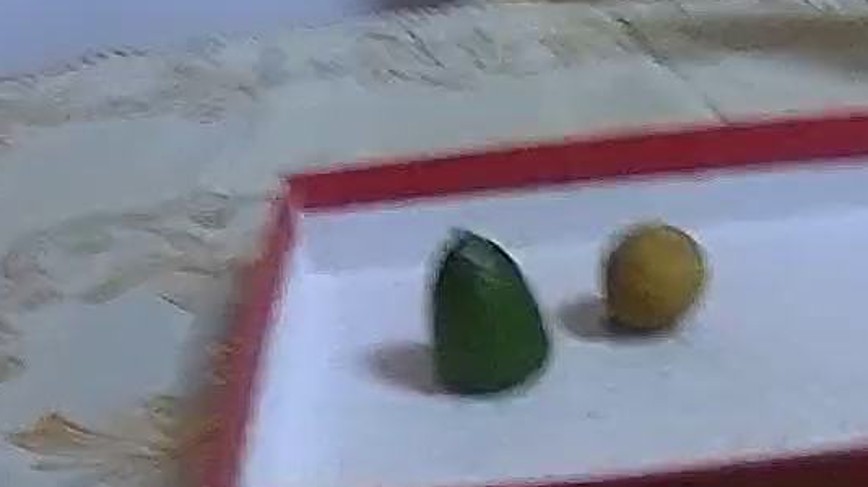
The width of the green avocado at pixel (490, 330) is 0.027 m.
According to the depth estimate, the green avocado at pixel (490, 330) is 0.301 m from the camera.
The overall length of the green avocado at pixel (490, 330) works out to 0.039 m.
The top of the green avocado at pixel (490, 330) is 0.036 m above the tabletop.
